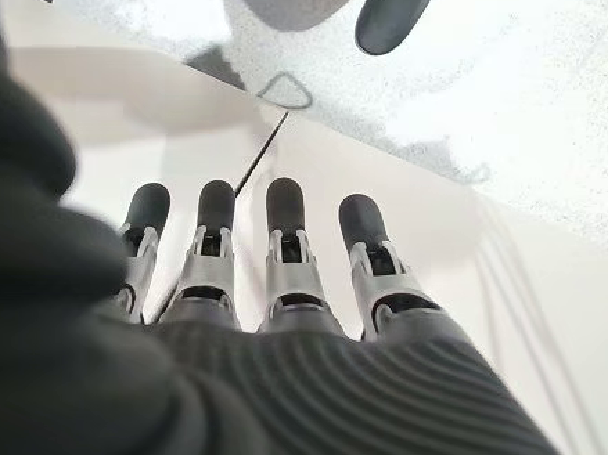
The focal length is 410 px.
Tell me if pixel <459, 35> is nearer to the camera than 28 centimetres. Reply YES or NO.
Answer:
NO
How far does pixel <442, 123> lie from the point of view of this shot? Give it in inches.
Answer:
23.1 inches
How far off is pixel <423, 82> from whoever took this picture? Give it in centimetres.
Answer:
56.4 centimetres
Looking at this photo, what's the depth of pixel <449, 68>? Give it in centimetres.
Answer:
55.8 centimetres
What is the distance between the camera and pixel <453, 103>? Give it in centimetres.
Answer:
57.4 centimetres
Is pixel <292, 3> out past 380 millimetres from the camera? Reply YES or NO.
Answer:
YES
